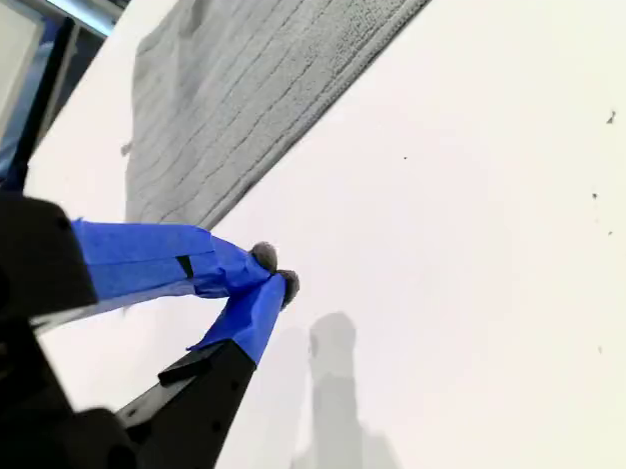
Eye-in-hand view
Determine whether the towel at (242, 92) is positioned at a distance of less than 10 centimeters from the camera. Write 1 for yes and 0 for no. 0
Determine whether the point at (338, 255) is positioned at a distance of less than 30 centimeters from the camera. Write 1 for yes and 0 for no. 1
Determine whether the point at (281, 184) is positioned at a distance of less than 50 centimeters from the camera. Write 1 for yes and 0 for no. 1
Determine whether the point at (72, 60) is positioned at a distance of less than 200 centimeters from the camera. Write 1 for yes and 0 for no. 1
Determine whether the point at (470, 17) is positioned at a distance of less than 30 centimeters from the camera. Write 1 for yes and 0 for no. 1
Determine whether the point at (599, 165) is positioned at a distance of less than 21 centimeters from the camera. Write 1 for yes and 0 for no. 1
